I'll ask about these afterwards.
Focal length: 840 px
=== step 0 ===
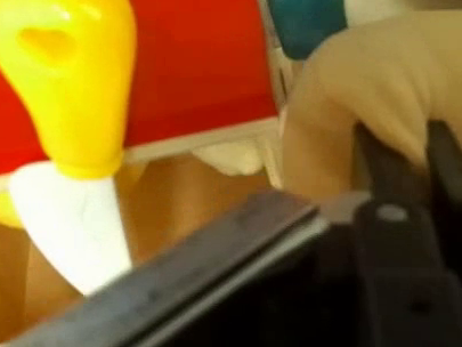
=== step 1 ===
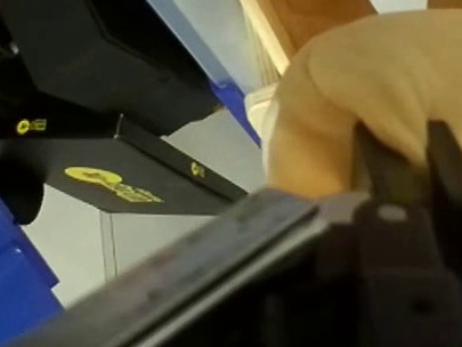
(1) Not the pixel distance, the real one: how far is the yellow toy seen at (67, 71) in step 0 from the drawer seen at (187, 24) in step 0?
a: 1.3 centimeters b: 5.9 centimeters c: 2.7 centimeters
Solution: b: 5.9 centimeters
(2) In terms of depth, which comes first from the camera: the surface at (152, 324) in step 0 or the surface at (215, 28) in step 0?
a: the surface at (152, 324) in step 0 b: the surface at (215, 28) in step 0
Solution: a: the surface at (152, 324) in step 0
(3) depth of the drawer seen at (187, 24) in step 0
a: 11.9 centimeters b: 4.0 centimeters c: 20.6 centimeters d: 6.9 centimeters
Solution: c: 20.6 centimeters
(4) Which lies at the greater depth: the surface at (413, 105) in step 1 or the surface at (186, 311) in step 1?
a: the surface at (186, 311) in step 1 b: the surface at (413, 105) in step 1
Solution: b: the surface at (413, 105) in step 1
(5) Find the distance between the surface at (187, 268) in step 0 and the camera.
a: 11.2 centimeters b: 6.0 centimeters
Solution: a: 11.2 centimeters
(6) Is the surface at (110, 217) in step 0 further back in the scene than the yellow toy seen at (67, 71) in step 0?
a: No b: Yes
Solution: b: Yes
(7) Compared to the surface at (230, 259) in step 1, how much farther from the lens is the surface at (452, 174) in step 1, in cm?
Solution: 2.8 centimeters
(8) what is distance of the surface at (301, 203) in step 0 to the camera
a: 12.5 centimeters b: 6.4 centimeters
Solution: a: 12.5 centimeters
